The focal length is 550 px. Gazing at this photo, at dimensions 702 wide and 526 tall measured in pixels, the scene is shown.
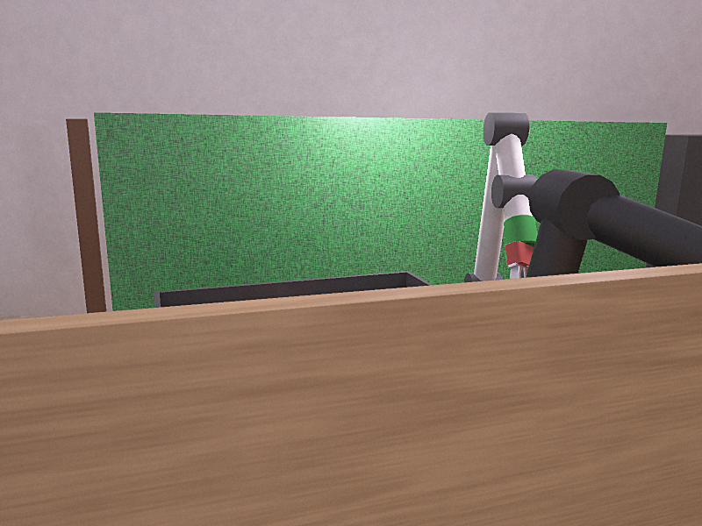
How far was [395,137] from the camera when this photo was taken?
1715mm

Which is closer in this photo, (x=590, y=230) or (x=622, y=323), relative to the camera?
(x=622, y=323)

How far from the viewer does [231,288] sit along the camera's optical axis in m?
1.231

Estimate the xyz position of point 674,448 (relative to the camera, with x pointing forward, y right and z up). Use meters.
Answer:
(0.404, 0.236, -0.135)

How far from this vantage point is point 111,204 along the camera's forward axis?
4.959ft

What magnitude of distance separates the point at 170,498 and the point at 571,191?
0.616 m

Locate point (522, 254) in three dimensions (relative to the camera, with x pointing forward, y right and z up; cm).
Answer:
(109.6, 33.9, 1.6)

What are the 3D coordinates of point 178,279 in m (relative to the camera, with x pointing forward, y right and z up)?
(1.615, -0.502, -0.047)

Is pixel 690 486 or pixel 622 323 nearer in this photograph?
pixel 622 323

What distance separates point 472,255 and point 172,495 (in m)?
1.695

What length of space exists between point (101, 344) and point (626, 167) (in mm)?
2109

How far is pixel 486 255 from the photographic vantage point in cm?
130.5

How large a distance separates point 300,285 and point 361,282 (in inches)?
5.91

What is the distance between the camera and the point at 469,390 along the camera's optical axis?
1.098 ft

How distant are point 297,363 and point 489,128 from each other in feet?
3.370

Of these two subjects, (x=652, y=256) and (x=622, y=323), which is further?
(x=652, y=256)

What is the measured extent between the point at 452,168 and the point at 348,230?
1.302ft

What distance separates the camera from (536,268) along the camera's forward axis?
2.567ft

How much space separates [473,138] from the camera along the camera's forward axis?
179.7 centimetres

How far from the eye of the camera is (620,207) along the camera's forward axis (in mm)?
713

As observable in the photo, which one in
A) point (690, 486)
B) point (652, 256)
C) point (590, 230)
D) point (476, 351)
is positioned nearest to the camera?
point (476, 351)

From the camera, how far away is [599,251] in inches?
81.28

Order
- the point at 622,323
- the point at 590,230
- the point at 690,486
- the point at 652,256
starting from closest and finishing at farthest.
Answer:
1. the point at 622,323
2. the point at 690,486
3. the point at 652,256
4. the point at 590,230
